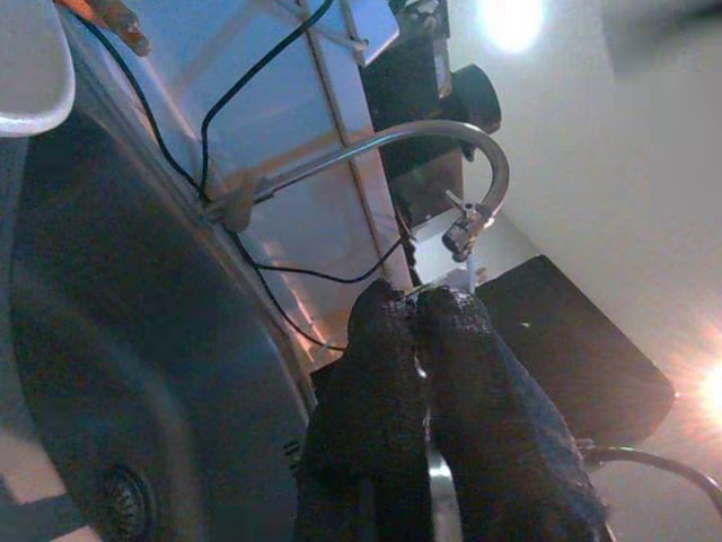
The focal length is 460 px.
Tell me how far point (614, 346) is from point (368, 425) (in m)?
0.68

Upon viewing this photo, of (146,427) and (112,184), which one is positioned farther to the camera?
(146,427)

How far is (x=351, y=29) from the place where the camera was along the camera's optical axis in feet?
1.51

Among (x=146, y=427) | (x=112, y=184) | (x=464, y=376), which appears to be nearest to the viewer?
(x=464, y=376)

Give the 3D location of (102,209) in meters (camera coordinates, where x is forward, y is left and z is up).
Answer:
(0.418, 0.246, 0.058)

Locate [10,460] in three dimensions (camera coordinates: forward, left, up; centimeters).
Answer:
(14.1, 11.1, -5.8)

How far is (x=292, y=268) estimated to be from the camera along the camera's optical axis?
2.376 ft

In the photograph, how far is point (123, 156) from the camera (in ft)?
1.31

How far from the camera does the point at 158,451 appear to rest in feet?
1.77

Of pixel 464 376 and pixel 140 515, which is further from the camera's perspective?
pixel 140 515

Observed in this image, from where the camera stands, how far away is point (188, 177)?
517 mm

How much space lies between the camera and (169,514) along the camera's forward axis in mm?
512

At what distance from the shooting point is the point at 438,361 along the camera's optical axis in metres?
0.07

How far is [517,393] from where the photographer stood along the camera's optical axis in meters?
0.06

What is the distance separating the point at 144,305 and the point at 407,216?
432 millimetres

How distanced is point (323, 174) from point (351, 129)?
0.08m

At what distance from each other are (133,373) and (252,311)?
0.518ft

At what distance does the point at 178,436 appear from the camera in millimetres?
565

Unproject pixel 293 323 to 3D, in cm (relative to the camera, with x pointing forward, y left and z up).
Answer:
(80.5, 13.0, -9.1)

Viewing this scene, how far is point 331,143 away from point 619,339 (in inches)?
18.97

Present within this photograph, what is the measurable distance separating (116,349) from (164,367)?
67mm

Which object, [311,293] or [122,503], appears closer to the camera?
[122,503]

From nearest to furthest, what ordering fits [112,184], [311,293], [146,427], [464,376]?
1. [464,376]
2. [112,184]
3. [146,427]
4. [311,293]
